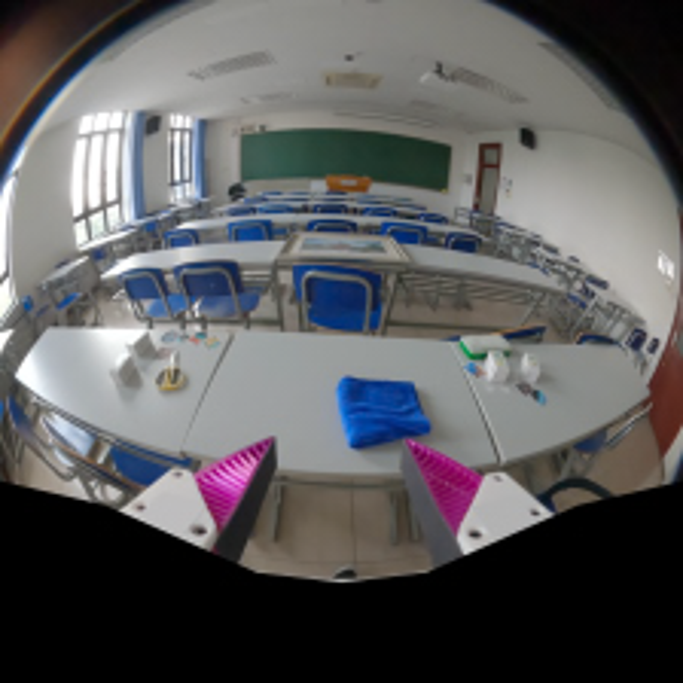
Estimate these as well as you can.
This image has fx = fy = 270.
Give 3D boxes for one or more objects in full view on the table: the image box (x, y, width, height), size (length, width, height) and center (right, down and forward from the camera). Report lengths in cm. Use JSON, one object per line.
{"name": "blue folded towel", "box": [335, 375, 95, 73], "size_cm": [16.3, 14.1, 3.9], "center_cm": [7.7, 13.3, 49.9]}

